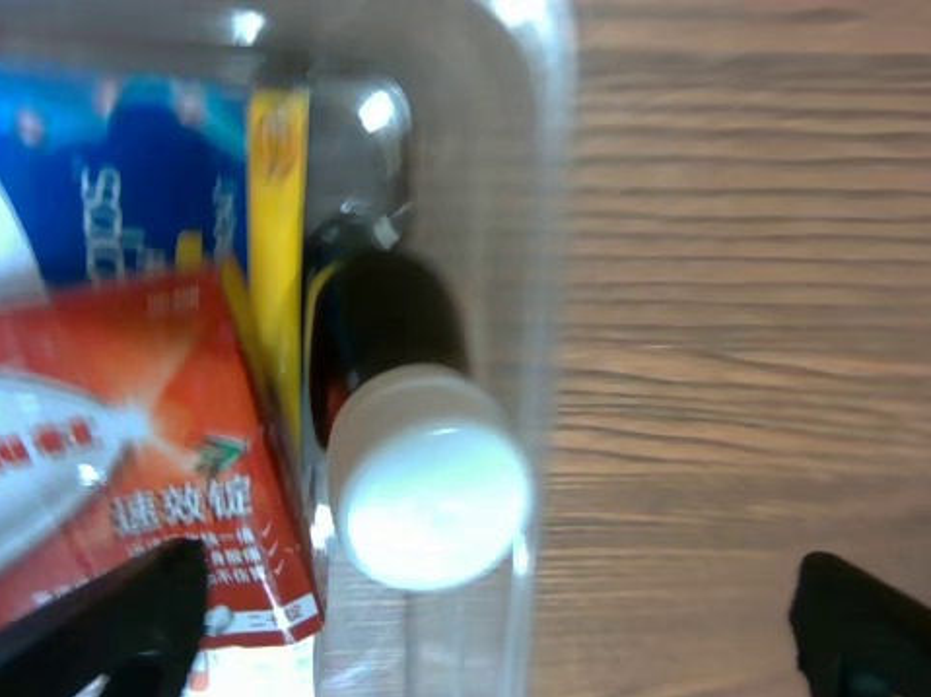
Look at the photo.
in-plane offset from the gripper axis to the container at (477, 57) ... 0.5 centimeters left and 6.9 centimeters up
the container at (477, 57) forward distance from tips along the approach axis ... 13.1 centimeters
